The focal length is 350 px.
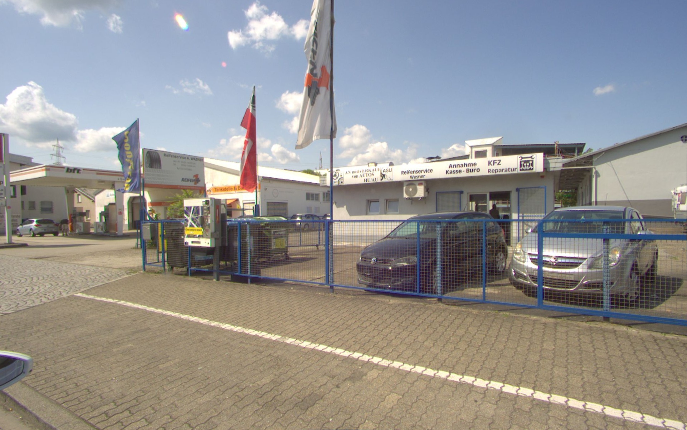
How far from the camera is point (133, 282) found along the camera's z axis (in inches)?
305

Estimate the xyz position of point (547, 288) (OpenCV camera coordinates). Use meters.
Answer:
(2.75, 0.87, 4.72)

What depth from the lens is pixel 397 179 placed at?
1485 cm

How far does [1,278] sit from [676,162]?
36633 mm

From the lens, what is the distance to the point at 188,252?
8.77 meters

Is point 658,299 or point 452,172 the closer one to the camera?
point 658,299

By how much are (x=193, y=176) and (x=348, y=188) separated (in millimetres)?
7855

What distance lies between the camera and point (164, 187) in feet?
32.4

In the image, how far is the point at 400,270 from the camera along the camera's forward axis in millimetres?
5777

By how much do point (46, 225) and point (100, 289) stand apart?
98.1 ft

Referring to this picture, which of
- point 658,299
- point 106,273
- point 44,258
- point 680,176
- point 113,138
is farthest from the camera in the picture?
point 680,176

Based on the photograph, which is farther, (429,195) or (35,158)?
(35,158)

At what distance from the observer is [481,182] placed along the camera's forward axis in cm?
1378

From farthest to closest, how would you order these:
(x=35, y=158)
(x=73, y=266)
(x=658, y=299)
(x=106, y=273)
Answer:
1. (x=35, y=158)
2. (x=73, y=266)
3. (x=106, y=273)
4. (x=658, y=299)

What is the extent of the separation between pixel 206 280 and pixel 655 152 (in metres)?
32.1

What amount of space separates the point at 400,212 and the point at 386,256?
10.1 m

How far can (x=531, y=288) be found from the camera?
559 cm

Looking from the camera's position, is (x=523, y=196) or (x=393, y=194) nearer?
(x=523, y=196)

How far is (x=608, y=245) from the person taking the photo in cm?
421

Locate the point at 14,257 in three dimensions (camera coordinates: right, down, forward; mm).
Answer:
(-12272, 1287, 13090)

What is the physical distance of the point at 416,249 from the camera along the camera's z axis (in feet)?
19.2

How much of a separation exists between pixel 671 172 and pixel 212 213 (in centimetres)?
3207

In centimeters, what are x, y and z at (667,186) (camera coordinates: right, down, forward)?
(2350, -247, 2550)
